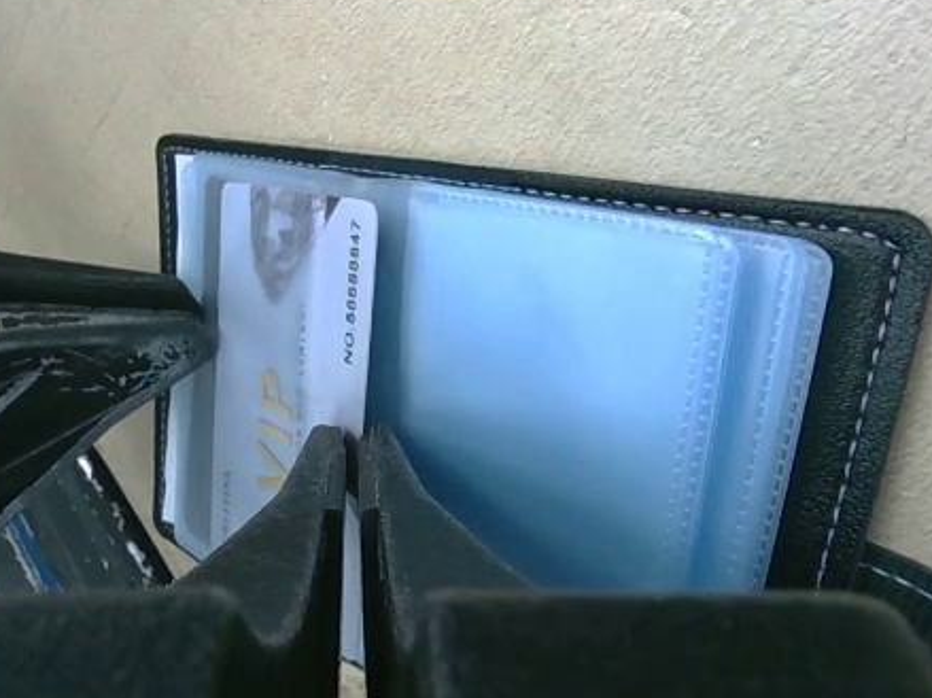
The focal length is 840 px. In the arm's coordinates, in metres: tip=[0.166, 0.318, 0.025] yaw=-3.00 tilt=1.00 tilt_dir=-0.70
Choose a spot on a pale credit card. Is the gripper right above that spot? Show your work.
Pale credit card: at (296, 251)
Going straight down, the gripper lands at: (409, 424)
Error right in the picture ≈ -0.020 m
Error up in the picture ≈ 0.032 m
Picture right, in the arm's axes = (cos(yaw), sin(yaw)) = (cos(-3.00), sin(-3.00)) = (-0.990, -0.141)
Picture up, in the arm's axes = (-sin(yaw), cos(yaw)) = (0.141, -0.990)
Move = error right × picture right + error up × picture up = -0.020 × (-0.990, -0.141) + 0.032 × (0.141, -0.990) = (0.024, -0.029) m
Target = tip + move = (0.166, 0.318) + (0.024, -0.029) = (0.190, 0.289) m
Length of the move = √(0.024² + (-0.029)²) = 0.038 m
Lined up (within 0.02 m)? 0.038 ≥ 0.02, so no
